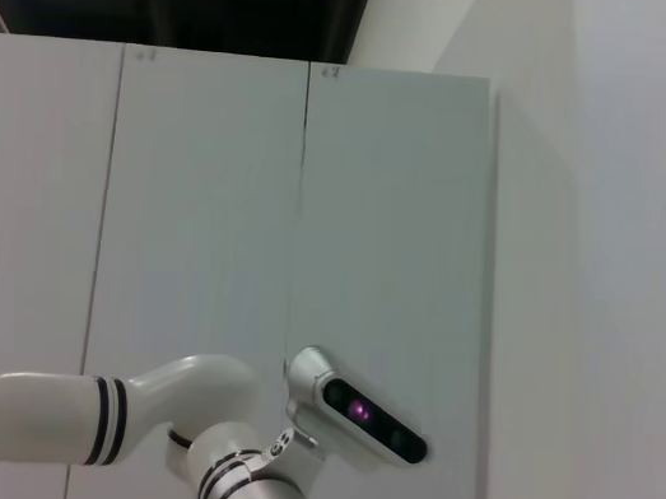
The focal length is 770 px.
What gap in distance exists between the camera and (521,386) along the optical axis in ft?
3.354

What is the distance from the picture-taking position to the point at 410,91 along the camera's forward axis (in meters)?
1.232

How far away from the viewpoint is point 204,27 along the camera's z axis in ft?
12.600

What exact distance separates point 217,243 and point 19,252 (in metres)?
0.285

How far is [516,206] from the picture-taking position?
3.608ft

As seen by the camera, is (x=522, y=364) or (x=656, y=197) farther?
(x=522, y=364)

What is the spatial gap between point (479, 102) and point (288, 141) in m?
0.313

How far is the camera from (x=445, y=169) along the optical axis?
119.8cm

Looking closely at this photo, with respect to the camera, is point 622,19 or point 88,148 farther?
point 88,148

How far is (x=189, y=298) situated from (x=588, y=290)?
0.564 metres

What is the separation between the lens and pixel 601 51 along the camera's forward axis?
0.890 metres

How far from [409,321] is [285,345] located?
0.185 metres

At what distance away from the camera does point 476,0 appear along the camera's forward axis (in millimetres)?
1401

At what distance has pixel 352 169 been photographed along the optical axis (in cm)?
118.9

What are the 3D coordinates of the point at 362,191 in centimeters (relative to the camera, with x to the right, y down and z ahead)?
(4.5, -8.9, 118.1)

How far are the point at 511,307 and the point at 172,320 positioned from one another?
485mm

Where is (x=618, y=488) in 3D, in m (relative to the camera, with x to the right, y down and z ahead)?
(0.287, 0.241, 0.776)

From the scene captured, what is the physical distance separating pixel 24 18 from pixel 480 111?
317.6 cm

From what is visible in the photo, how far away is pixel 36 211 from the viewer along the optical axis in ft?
3.809

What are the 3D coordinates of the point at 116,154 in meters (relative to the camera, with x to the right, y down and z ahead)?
(-0.328, -0.144, 1.184)

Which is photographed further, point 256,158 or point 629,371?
point 256,158
